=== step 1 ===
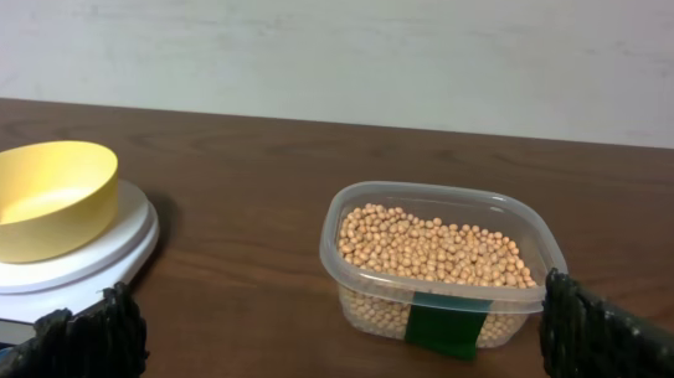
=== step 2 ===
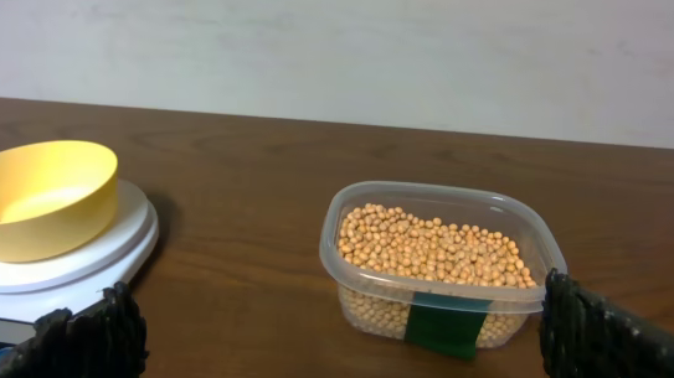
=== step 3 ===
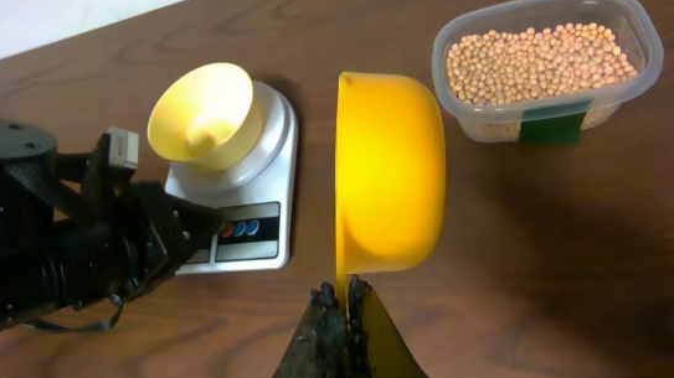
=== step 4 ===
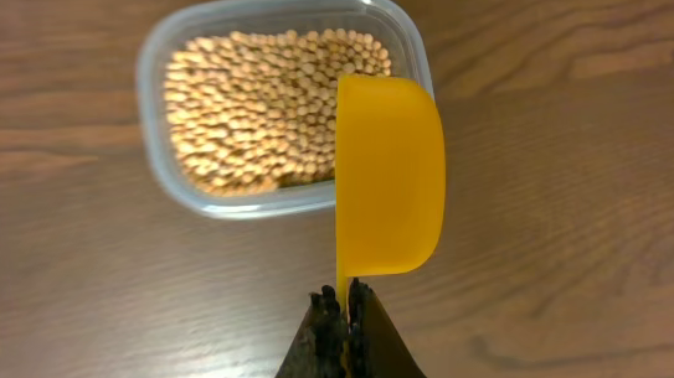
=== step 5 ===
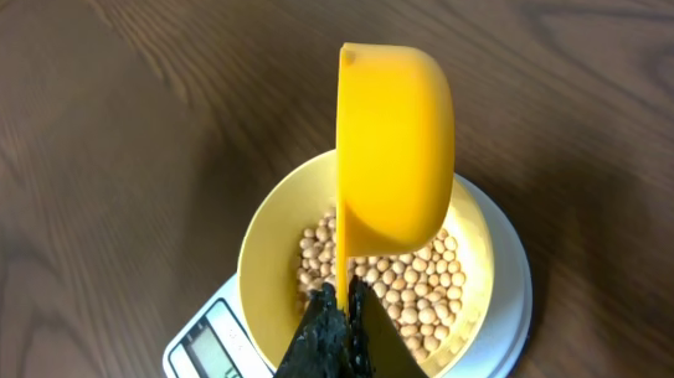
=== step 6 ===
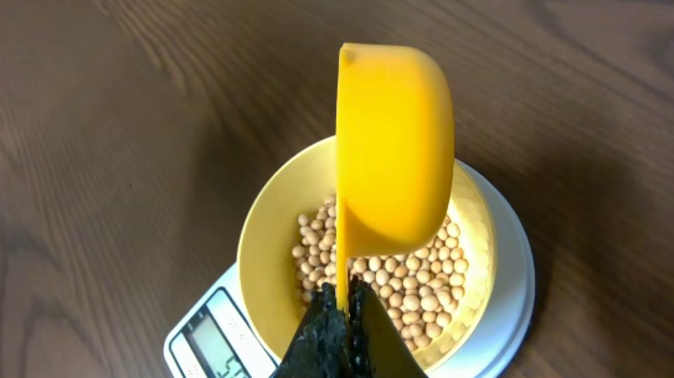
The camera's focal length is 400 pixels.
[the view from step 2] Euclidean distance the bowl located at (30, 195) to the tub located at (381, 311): 30.7 centimeters
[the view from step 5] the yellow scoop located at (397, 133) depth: 9.7 centimeters
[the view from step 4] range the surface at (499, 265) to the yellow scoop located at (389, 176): 25.3 centimeters
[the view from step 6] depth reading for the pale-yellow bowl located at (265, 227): 21.0 centimeters
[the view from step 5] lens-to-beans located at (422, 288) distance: 20.1 centimeters
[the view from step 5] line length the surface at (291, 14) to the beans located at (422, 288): 32.8 centimeters
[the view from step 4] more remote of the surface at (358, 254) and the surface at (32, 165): The surface at (32, 165)
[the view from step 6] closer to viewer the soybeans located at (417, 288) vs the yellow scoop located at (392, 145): The yellow scoop
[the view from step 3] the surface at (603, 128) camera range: 34.6 centimeters
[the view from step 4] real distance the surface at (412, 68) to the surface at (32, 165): 25.7 centimeters
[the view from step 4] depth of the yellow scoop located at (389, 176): 9.5 centimeters
